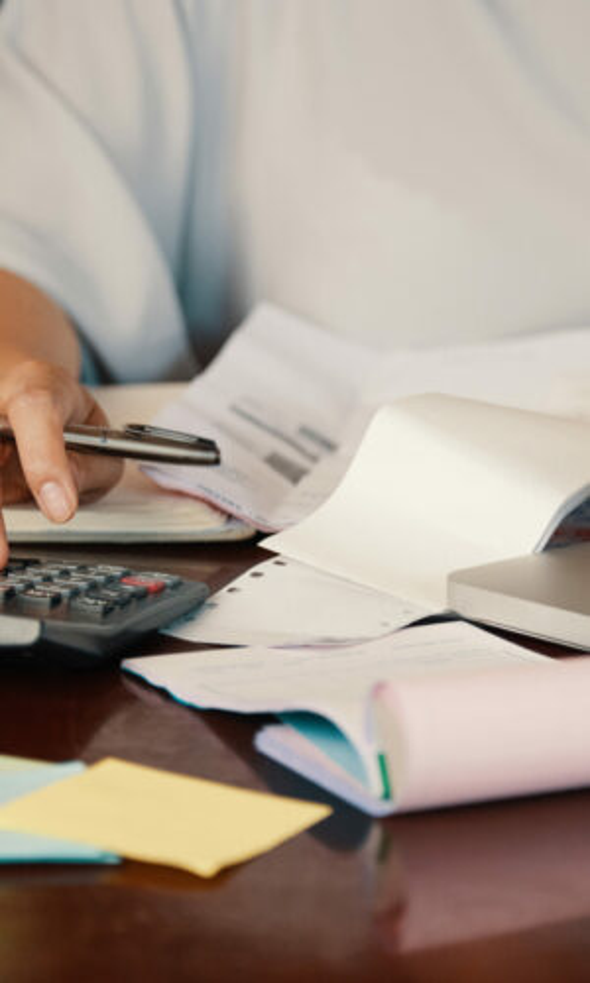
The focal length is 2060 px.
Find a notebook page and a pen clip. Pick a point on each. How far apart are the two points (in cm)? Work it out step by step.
Notebook page: pixel (325, 677), depth ≈ 67.4 cm
Pen clip: pixel (168, 435), depth ≈ 94.3 cm
Offset across the image ≈ 11.0 cm
Depth offset = 94.3 - 67.4 = 26.9 cm
Straight-line distance = √(offset across the image² + depth offset²) = √(11.0² + 26.9²) = 29.1 cm
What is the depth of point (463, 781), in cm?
59.2
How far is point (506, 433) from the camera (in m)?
0.877
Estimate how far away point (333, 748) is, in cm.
61.9
